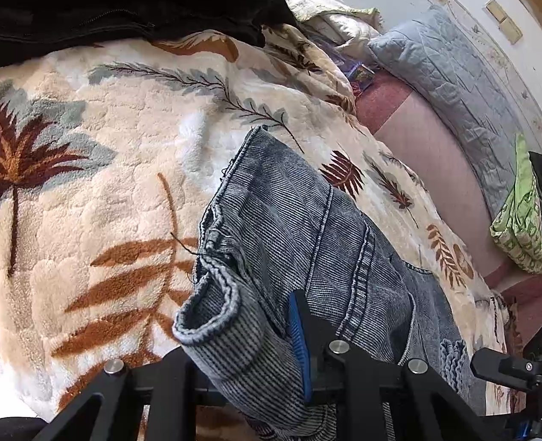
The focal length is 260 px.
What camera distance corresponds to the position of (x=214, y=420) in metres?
0.095

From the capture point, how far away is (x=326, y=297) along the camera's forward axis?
13.0 centimetres

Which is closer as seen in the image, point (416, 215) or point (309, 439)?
point (309, 439)

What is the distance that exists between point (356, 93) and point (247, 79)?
432 mm

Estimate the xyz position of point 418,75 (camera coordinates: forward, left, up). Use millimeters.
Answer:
(524, -383, 378)

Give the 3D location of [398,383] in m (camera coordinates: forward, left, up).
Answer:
(0.062, -0.040, -0.049)

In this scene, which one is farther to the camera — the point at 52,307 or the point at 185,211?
the point at 185,211

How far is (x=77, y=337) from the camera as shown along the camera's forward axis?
8.2cm

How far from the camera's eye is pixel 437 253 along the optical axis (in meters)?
0.412

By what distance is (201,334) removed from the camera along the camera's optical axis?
2.51 inches

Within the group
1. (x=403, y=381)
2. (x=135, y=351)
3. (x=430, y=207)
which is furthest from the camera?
(x=430, y=207)

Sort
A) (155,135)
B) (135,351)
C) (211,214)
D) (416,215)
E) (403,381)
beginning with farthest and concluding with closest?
(416,215), (155,135), (211,214), (135,351), (403,381)

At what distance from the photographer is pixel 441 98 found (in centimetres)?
52.2

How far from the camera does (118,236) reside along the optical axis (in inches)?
4.48

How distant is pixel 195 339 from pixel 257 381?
0.076 ft

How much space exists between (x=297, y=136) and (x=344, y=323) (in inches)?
8.45

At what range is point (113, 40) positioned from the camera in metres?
0.200

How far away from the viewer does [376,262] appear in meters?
0.161

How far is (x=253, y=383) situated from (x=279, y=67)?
428 mm

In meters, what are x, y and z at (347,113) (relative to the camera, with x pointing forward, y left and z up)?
(0.542, -0.175, 0.243)

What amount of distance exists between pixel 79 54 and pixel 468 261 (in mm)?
904

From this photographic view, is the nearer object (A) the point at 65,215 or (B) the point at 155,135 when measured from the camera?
(A) the point at 65,215

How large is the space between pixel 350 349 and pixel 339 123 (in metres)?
0.439
